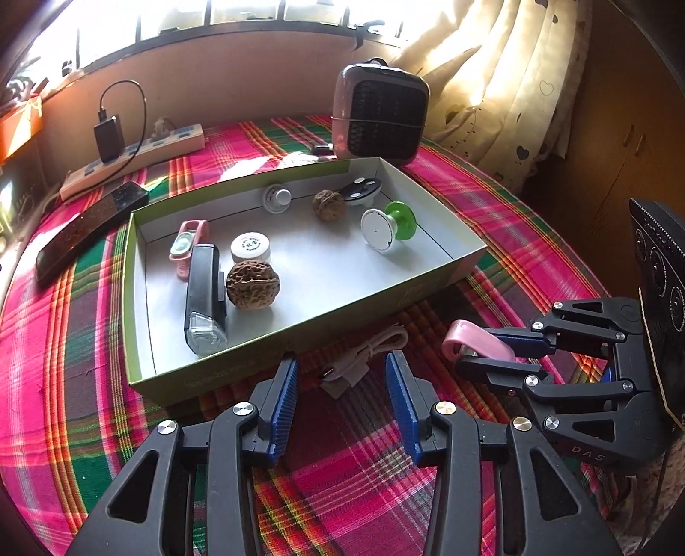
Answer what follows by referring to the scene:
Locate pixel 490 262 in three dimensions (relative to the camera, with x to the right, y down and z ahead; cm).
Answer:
(14.4, -2.8, 22.7)

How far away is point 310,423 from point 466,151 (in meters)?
0.781

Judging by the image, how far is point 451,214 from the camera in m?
0.200

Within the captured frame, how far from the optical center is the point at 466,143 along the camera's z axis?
612mm

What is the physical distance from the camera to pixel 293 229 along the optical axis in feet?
0.685

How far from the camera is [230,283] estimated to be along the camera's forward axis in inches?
5.64

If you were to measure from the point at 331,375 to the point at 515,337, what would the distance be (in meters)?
0.112

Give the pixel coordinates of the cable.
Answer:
[367, 352]

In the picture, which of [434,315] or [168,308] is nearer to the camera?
[168,308]

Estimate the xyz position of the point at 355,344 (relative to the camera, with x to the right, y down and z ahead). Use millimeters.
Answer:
(8, 32, 154)

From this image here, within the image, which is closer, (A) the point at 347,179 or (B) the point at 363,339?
(B) the point at 363,339

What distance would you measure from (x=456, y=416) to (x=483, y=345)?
8.0 centimetres

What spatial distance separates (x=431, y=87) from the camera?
41.4 cm

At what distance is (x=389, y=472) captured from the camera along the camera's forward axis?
0.362 feet

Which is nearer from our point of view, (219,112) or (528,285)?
(528,285)

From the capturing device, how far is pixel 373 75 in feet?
0.711

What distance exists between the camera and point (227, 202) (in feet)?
0.655

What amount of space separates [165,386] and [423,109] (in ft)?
1.176
